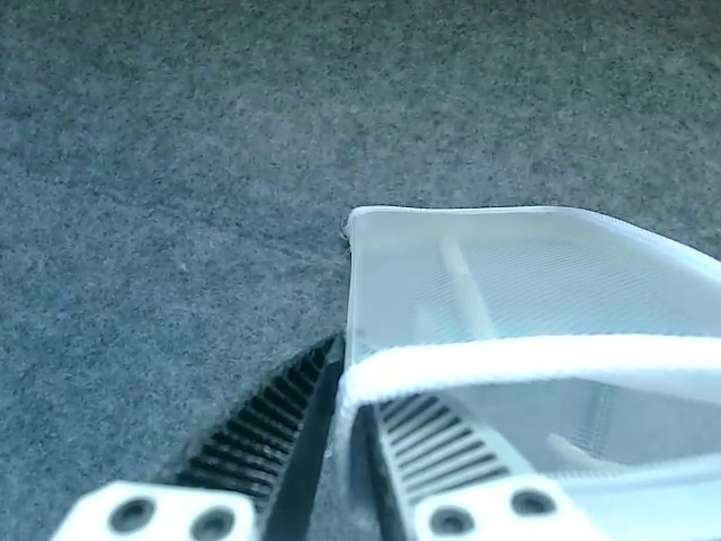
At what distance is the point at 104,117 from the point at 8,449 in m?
0.203

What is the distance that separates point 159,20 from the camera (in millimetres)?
347

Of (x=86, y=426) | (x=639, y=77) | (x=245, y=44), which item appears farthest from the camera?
(x=245, y=44)

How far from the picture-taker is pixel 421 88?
31.8 cm

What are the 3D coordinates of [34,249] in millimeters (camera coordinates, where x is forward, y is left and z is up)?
(307, 195, 12)

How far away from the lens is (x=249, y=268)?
294mm

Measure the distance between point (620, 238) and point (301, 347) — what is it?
0.185m

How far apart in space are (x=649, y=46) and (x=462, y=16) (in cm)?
11.7

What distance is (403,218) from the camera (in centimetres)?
29.2

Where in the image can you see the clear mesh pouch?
(513,287)

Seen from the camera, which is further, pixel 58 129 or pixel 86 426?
pixel 58 129

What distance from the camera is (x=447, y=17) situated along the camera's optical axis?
33.2 cm

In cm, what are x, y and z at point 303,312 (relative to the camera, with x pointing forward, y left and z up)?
(28.4, 3.1, -2.4)

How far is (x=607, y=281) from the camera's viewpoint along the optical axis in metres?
0.276

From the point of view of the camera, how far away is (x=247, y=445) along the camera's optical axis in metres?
0.093

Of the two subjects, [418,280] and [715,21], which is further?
[715,21]

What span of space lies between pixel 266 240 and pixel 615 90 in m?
0.229

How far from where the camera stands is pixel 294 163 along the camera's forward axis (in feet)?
1.018
